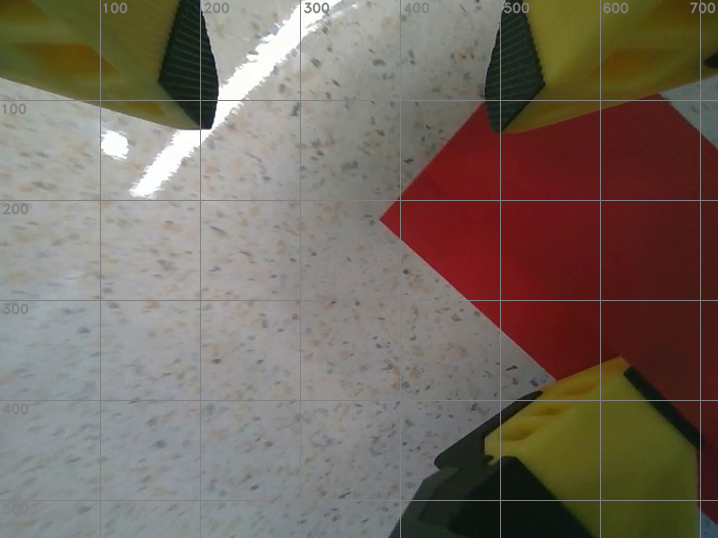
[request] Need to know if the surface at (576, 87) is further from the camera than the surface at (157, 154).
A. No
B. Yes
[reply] A
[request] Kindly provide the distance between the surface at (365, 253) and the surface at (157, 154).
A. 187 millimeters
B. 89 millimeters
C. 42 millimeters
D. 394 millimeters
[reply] B
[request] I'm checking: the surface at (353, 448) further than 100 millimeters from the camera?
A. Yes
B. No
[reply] A
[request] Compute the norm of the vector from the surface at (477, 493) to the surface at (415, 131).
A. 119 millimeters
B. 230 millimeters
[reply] A
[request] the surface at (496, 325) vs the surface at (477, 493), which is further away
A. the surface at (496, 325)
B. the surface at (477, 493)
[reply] A
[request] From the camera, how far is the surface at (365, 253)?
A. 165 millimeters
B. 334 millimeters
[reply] A
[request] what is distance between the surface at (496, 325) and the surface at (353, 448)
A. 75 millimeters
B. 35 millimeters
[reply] A
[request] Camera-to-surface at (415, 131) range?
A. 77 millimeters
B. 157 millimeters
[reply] B
